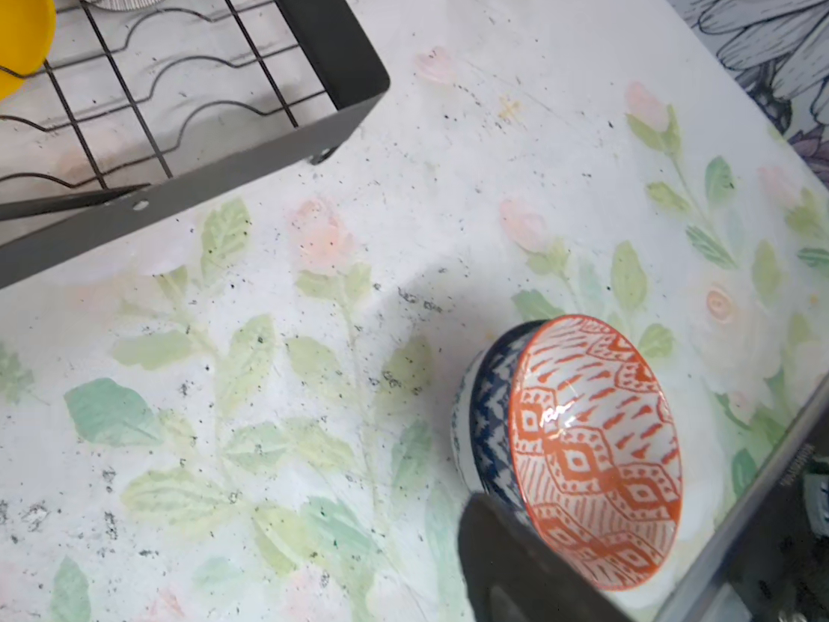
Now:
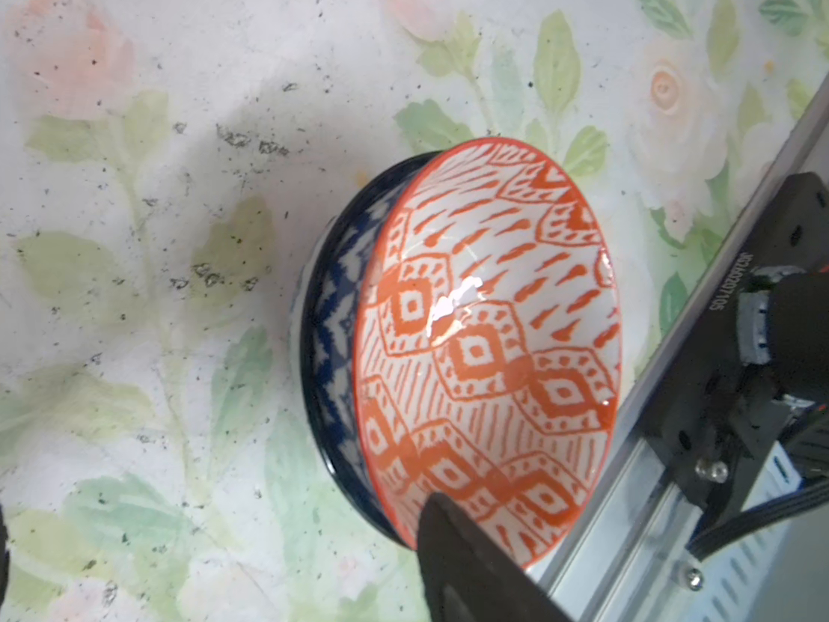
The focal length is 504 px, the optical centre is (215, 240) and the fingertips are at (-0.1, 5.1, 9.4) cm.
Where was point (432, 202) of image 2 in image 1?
[543, 352]
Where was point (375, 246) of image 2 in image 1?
[518, 362]
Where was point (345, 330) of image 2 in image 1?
[501, 407]
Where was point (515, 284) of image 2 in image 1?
[603, 416]
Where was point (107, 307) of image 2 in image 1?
[332, 387]
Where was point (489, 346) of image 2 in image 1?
[586, 459]
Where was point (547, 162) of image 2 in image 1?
[618, 334]
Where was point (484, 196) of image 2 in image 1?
[578, 352]
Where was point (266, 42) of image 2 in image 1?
[428, 242]
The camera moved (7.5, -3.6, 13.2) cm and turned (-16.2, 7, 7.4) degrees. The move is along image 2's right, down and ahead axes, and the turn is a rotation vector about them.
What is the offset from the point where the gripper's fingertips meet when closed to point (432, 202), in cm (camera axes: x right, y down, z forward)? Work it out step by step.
In image 1: (543, 352)
Lens distortion: small, but non-square pixels can throw off triangulation
Depth by eye ≈ 17.4 cm
Right of the camera = (x - centre x) × depth / focal length = (432 - 215) × 17.4 / 504 = 7.5 cm
Down from the camera = (y - centre y) × depth / focal length = (202 - 240) × 17.4 / 504 = -1.3 cm
Offset = (right, down, depth) - fingertips = (7.5, -1.3, 17.4) - (-0.1, 5.1, 9.4) = (7.6, -6.4, 8.0) cm
If I closed now, would that point be between the fingertips? no
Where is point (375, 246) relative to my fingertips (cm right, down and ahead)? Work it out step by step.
In image 1: (518, 362)
Lens distortion: small, but non-square pixels can throw off triangulation
Depth by eye ≈ 12.5 cm
Right of the camera = (x - centre x) × depth / focal length = (375 - 215) × 12.5 / 504 = 4.0 cm
Down from the camera = (y - centre y) × depth / focal length = (246 - 240) × 12.5 / 504 = 0.1 cm
Offset = (right, down, depth) - fingertips = (4.0, 0.1, 12.5) - (-0.1, 5.1, 9.4) = (4.1, -5.0, 3.1) cm
If I closed now, would that point be between the fingertips? no
